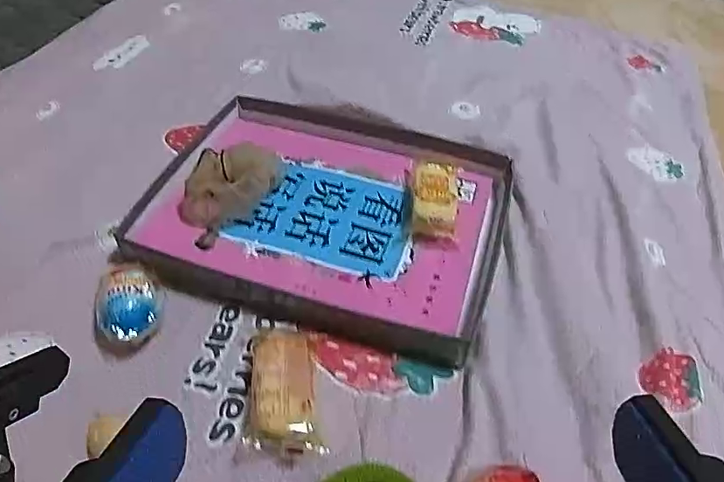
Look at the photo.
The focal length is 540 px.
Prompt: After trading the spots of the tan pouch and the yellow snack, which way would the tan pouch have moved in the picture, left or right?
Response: right

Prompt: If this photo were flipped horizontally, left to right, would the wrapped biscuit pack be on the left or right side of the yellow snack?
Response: right

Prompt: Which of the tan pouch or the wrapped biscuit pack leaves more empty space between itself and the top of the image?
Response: the wrapped biscuit pack

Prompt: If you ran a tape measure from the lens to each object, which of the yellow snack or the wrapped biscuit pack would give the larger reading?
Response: the yellow snack

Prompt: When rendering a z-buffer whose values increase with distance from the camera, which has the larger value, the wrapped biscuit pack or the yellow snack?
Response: the yellow snack

